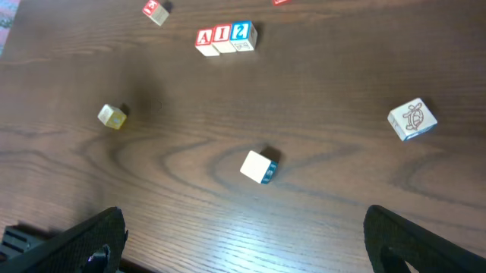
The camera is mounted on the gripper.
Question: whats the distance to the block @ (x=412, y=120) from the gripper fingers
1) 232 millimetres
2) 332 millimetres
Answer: 1

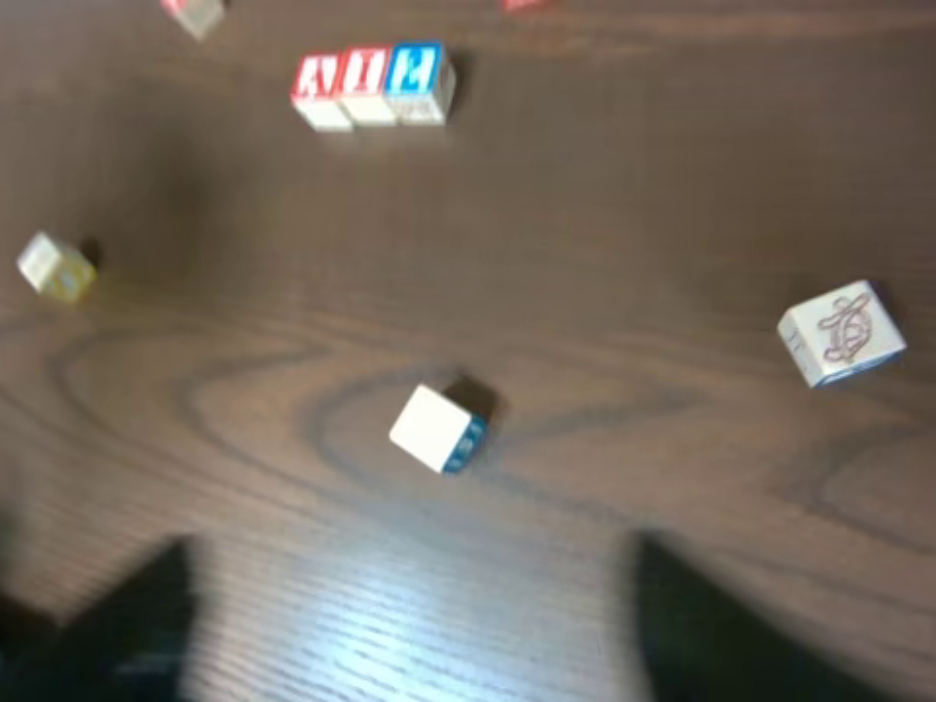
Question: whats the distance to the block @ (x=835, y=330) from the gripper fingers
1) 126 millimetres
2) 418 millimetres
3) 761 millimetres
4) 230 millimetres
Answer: 4

